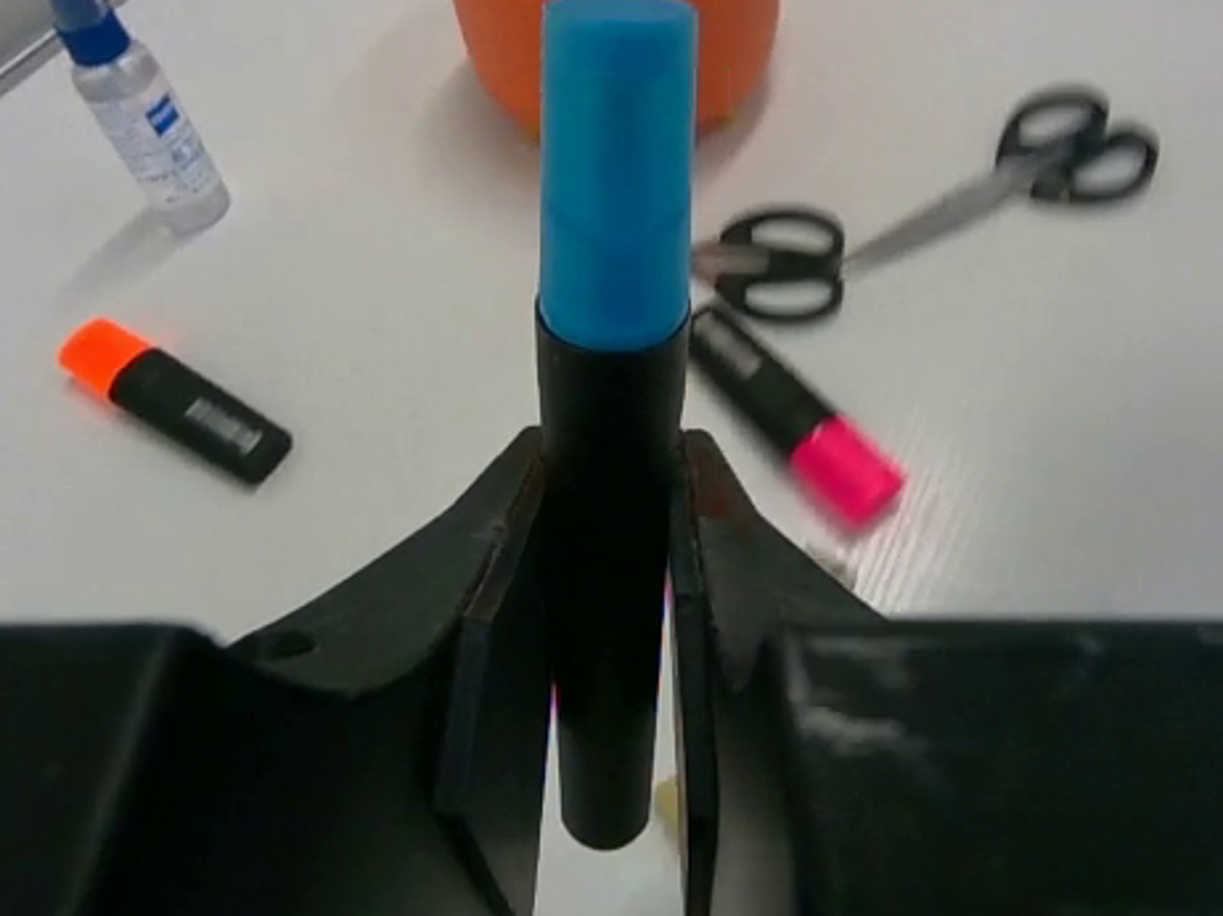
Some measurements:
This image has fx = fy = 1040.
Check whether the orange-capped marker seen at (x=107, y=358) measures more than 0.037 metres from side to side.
no

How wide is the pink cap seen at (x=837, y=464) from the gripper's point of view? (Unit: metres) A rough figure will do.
0.03 metres wide.

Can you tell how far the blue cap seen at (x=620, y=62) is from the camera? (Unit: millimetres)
Estimated at 91 millimetres.

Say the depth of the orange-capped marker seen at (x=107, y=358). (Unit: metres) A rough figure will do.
Somewhere near 0.40 metres.

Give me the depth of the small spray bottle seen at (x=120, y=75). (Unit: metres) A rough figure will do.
Roughly 0.39 metres.

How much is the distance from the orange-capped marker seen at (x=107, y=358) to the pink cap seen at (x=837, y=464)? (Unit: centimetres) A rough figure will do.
Approximately 28 centimetres.

